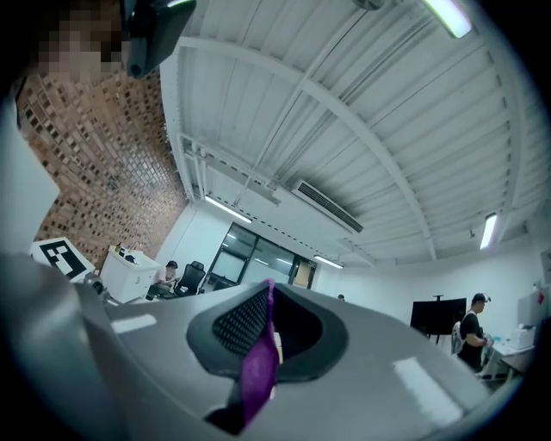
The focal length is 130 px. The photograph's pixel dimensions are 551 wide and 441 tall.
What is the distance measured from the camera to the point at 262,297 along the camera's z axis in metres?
0.082

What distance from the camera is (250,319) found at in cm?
7.0
